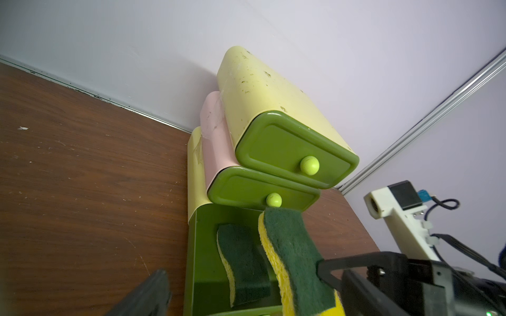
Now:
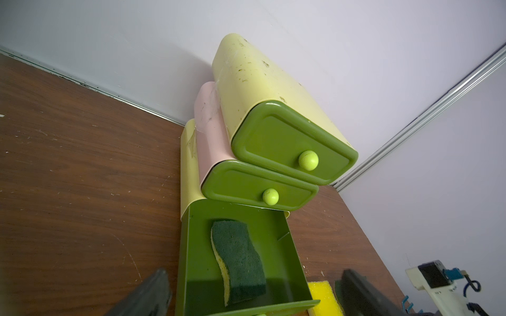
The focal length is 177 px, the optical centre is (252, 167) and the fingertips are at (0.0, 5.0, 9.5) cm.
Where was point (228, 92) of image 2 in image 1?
[232, 102]
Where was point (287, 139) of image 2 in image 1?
[289, 145]
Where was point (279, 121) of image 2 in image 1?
[280, 129]
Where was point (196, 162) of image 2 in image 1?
[203, 169]
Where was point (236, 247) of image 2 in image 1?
[240, 250]
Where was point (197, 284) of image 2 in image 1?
[204, 285]
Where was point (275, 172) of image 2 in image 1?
[278, 177]
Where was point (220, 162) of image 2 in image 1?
[225, 168]
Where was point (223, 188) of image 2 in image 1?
[228, 193]
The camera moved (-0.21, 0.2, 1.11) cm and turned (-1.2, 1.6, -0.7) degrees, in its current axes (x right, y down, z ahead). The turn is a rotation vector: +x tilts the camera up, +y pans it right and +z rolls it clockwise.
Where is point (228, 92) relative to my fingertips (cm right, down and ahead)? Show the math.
In image 1: (232, 102)
Lens distortion: small
Corrected for the turn = (232, 102) rotated by (1.2, -1.6, 0.7) degrees = (228, 97)
Shift in y = 97 - 92 = 5 px, too small to triangulate
Estimated depth: about 21.9 cm
Right of the camera: about -2.9 cm
Down from the camera: about -8.8 cm
Offset = (right, down, depth) - fingertips = (-2.9, -8.8, 21.9) - (0.0, 5.0, 9.5) = (-2.9, -13.8, 12.4) cm
Between the fingers? no
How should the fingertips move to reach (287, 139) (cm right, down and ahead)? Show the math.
In image 1: (289, 145)
Lens distortion: small
Corrected for the turn = (289, 145) rotated by (1.2, -1.6, 0.7) degrees = (284, 142)
Shift in x = 284 - 287 = -3 px, too small to triangulate
Estimated depth: about 20.0 cm
Right of the camera: about 4.0 cm
Down from the camera: about -3.0 cm
Offset = (right, down, depth) - fingertips = (4.0, -3.0, 20.0) - (0.0, 5.0, 9.5) = (4.0, -8.0, 10.5) cm
Between the fingers? no
